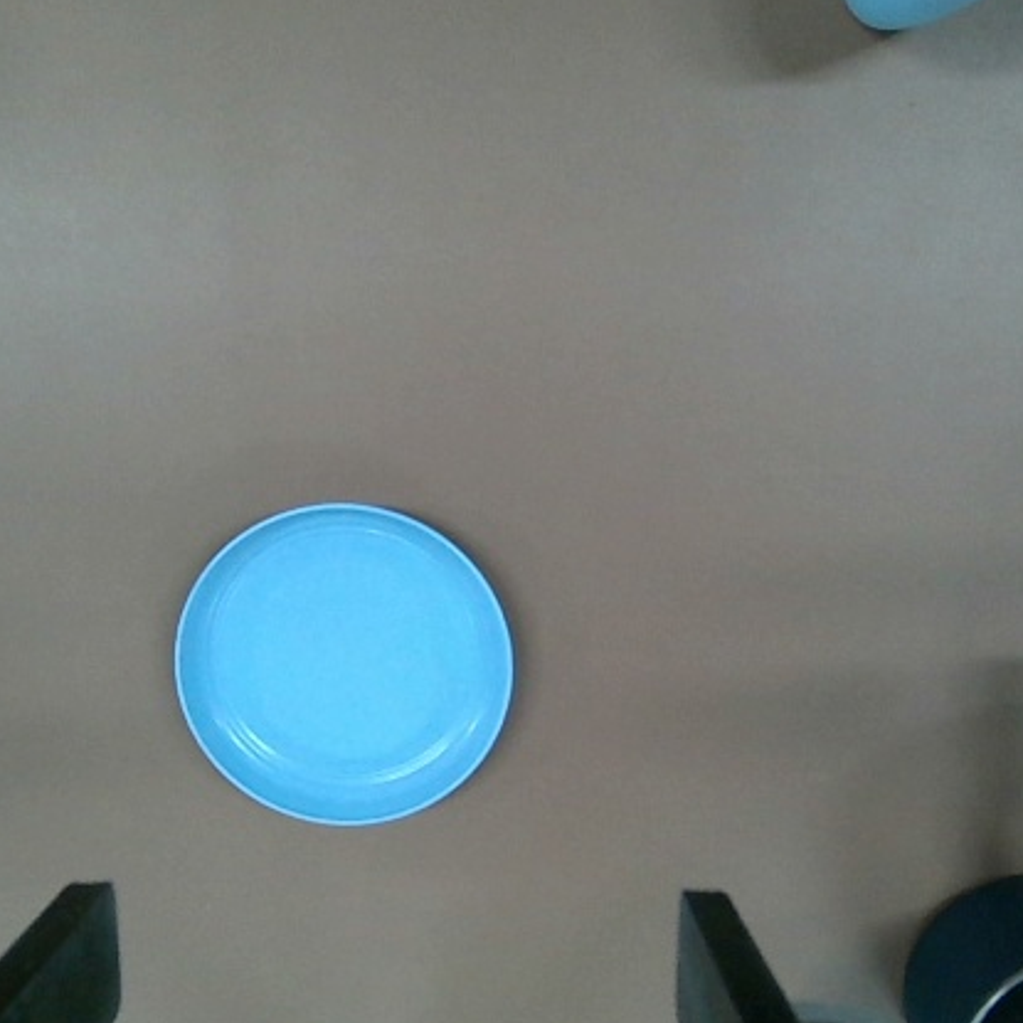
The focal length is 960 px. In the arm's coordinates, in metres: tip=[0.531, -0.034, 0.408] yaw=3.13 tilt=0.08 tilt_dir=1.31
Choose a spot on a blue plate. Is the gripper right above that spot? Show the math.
Blue plate: pixel (346, 647)
Spot straight below the gripper: (456, 536)
Gap right in the image ≈ -0.067 m
Gap up in the image ≈ -0.066 m
Image right, in the arm's axes = (cos(yaw), sin(yaw)) = (cos(3.13), sin(3.13)) = (-1.000, 0.012)
Image up, in the arm's axes = (-sin(yaw), cos(yaw)) = (-0.012, -1.000)
Move = gap right · image right + gap up · image up = -0.067 · (-1.000, 0.012) + (-0.066) · (-0.012, -1.000) = (0.068, 0.065) m
New position = tip + move = (0.531, -0.034) + (0.068, 0.065) = (0.599, 0.031) m
Length of the move = √(0.068² + 0.065²) = 0.094 m
Lined up (within 0.02 m)? 0.094 ≥ 0.02, so no
